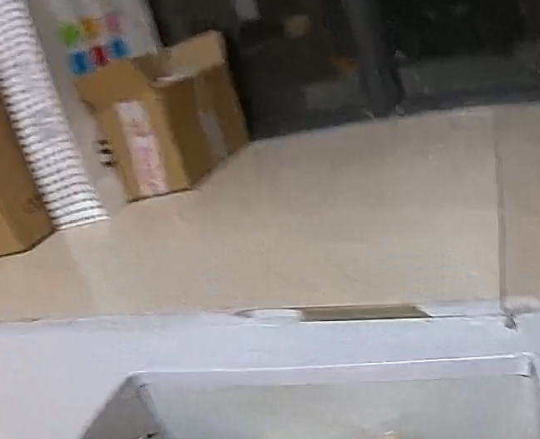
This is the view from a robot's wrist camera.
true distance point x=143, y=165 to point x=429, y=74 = 47.1 cm
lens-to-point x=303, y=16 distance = 82.0 cm
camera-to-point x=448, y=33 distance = 74.5 cm
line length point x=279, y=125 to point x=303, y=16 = 20.1 cm
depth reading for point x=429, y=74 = 78.9 cm
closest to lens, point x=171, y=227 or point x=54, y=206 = point x=171, y=227
